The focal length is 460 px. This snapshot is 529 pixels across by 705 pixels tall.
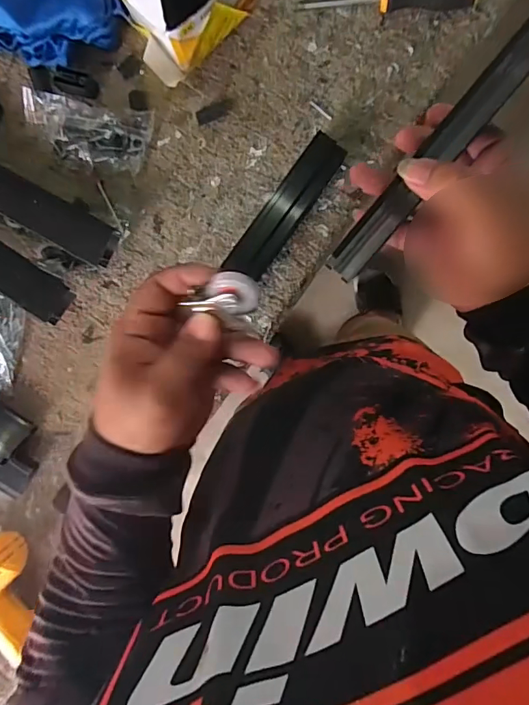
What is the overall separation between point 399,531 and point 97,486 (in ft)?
0.63

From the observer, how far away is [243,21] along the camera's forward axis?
52.5 centimetres

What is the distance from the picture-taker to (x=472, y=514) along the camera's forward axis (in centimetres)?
20.7

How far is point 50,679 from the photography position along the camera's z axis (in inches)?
12.68

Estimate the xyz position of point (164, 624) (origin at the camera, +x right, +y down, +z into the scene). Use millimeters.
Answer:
(-52, 141, 243)

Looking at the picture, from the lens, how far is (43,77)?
54.7cm

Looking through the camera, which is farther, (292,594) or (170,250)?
(170,250)

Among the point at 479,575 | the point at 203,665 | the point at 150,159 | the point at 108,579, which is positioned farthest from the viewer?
the point at 150,159

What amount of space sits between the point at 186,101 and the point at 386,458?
48.3 centimetres

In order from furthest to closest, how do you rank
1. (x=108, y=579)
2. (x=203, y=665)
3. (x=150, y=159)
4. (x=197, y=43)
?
(x=150, y=159)
(x=197, y=43)
(x=108, y=579)
(x=203, y=665)

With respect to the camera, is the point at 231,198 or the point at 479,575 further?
the point at 231,198

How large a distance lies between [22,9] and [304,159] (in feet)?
1.11

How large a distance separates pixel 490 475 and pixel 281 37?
536 millimetres

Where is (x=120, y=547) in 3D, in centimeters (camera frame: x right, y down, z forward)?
(-10.5, 14.1, 33.9)

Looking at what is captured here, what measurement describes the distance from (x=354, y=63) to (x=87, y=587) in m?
0.59

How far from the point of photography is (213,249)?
557mm

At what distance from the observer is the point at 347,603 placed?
209 mm

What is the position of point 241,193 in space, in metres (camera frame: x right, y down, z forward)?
(-0.028, -0.194, 0.547)

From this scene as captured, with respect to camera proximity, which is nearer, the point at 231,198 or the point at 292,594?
the point at 292,594

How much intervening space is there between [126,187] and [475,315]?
1.441 ft

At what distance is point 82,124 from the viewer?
0.53 meters

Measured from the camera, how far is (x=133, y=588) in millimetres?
343

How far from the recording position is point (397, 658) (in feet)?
0.59
